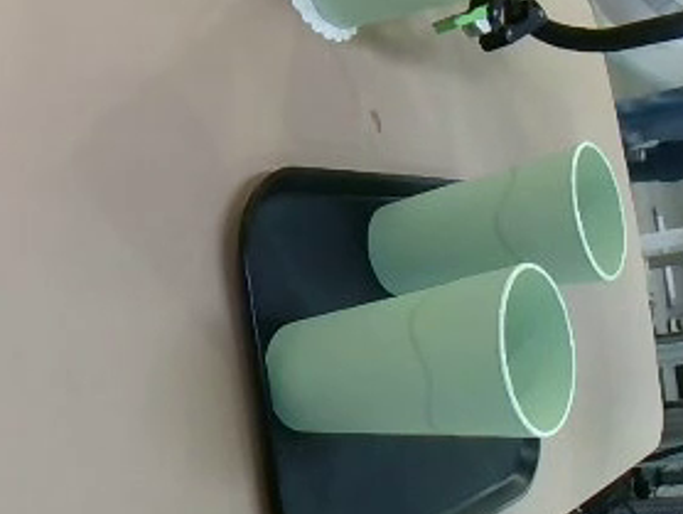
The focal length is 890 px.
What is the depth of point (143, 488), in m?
0.435
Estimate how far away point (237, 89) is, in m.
0.522
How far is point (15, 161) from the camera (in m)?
0.397
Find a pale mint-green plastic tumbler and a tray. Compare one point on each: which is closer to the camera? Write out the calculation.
Pale mint-green plastic tumbler: at (468, 355), depth ~ 40.9 cm
Tray: at (364, 502), depth ~ 56.9 cm
Depths: 40.9 < 56.9
Answer: pale mint-green plastic tumbler
